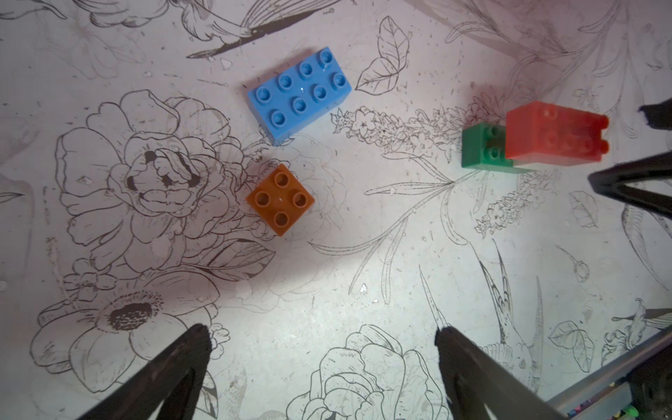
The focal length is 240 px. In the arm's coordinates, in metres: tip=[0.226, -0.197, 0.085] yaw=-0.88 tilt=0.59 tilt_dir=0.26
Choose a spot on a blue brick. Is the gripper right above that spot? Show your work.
Blue brick: pixel (304, 92)
Going straight down, the gripper lands at: (296, 288)
Offset right in the picture ≈ 0.002 m
Offset up in the picture ≈ 0.124 m
Picture right, in the arm's axes = (cos(yaw), sin(yaw)) = (cos(-0.88), sin(-0.88)) = (0.637, -0.771)
Picture up, in the arm's axes = (-sin(yaw), cos(yaw)) = (0.771, 0.637)
Move = offset right * picture right + offset up * picture up = 0.002 * (0.637, -0.771) + 0.124 * (0.771, 0.637) = (0.097, 0.077) m
Target = tip + move = (0.226, -0.197) + (0.097, 0.077) = (0.323, -0.120) m
Distance to move = sqrt(0.097^2 + 0.077^2) = 0.124 m
Lined up (within 0.02 m)? 0.124 >= 0.02, so no
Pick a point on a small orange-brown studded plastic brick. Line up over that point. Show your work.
Small orange-brown studded plastic brick: pixel (281, 200)
Going straight down, the gripper lands at: (296, 288)
Offset right in the picture ≈ -0.013 m
Offset up in the picture ≈ 0.058 m
Picture right, in the arm's axes = (cos(yaw), sin(yaw)) = (cos(-0.88), sin(-0.88)) = (0.637, -0.771)
Picture up, in the arm's axes = (-sin(yaw), cos(yaw)) = (0.771, 0.637)
Move = offset right * picture right + offset up * picture up = -0.013 * (0.637, -0.771) + 0.058 * (0.771, 0.637) = (0.036, 0.047) m
Target = tip + move = (0.226, -0.197) + (0.036, 0.047) = (0.262, -0.150) m
Distance to move = sqrt(0.036^2 + 0.047^2) = 0.059 m
Lined up before moving (within 0.02 m)? 0.059 >= 0.02, so no
